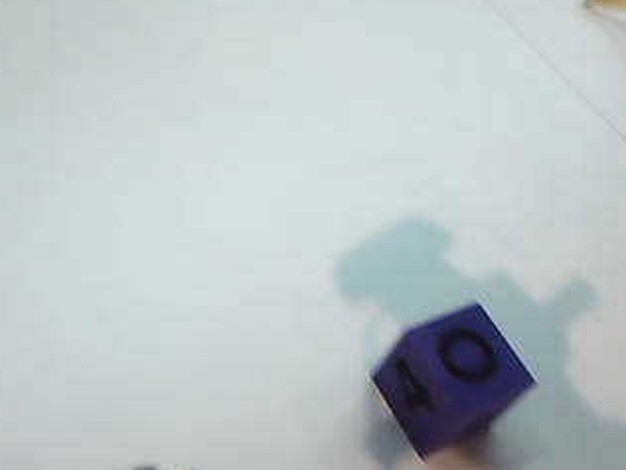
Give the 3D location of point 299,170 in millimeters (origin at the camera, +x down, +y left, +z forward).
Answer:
(-41, 9, 578)

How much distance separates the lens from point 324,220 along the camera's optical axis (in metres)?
0.560

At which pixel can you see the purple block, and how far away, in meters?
(455, 370), 0.459 meters

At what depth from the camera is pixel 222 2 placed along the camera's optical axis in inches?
25.85

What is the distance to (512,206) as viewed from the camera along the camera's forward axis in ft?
2.035

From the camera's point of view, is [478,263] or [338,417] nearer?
[338,417]

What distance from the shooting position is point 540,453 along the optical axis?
0.509 metres

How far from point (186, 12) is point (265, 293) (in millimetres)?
239

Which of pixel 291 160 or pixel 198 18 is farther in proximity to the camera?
pixel 198 18

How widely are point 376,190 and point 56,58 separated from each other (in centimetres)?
22.7

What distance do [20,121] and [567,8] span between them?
50.1 centimetres

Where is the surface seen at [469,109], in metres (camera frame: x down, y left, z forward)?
(-0.093, -0.116, 0.669)

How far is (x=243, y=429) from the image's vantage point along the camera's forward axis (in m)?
0.461

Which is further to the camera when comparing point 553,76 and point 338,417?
point 553,76

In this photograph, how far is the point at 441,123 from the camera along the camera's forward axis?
0.650 m

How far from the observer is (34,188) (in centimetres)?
50.5

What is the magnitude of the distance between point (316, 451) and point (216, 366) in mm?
67

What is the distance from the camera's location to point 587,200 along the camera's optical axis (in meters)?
0.648
